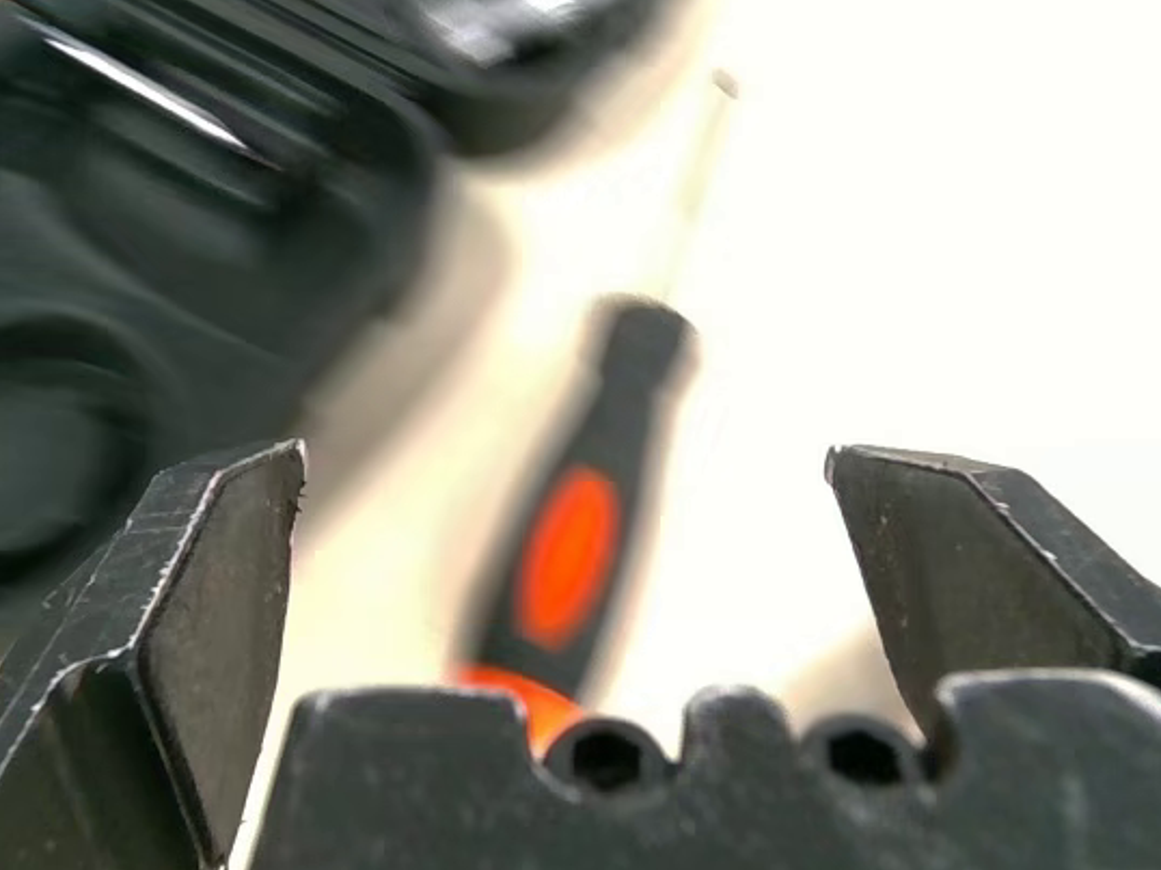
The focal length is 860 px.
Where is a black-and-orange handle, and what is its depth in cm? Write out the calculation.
Location: (575, 545)
Endpoints: (527, 499), (632, 540)
Size in pixels = √((632 − 527)² + (540 − 499)²) = 113 px
Real size ≈ 2.0 cm
Depth = focal length × real size / size in pixels = 860 × 2.0 / 113 = 15.2 cm
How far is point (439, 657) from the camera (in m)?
0.152
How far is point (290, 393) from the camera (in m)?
0.153
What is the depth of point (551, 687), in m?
0.138
